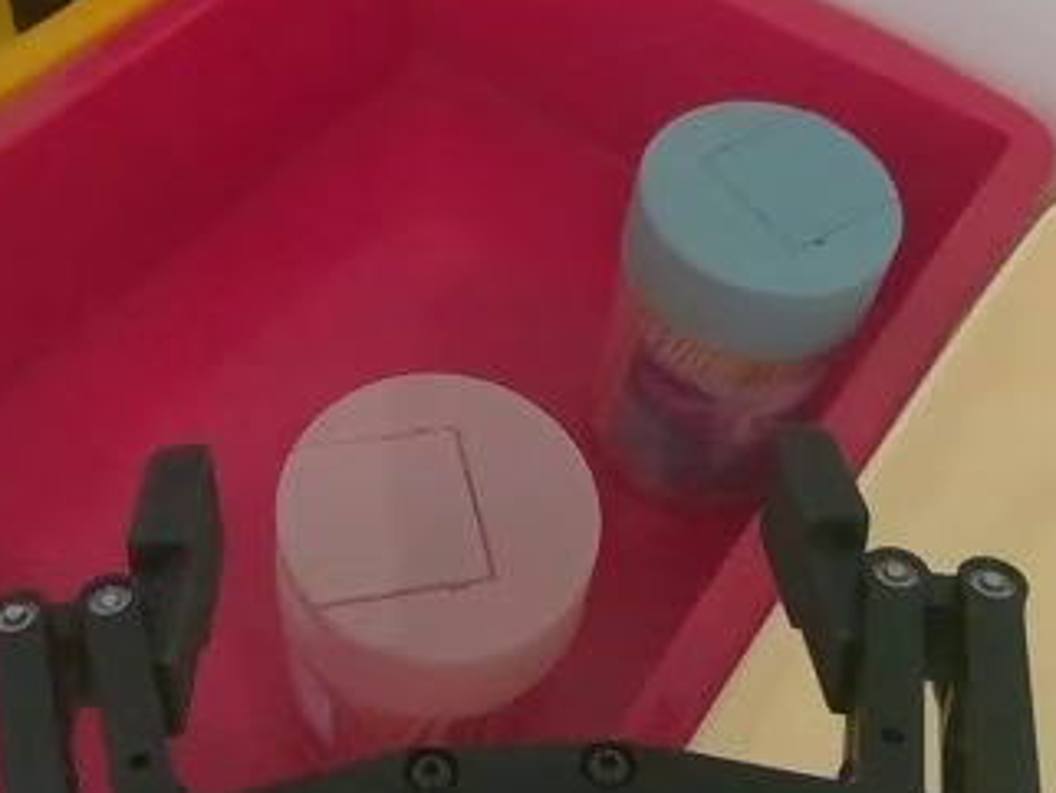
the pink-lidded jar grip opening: 4.7 centimetres
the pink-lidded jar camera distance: 18.8 centimetres
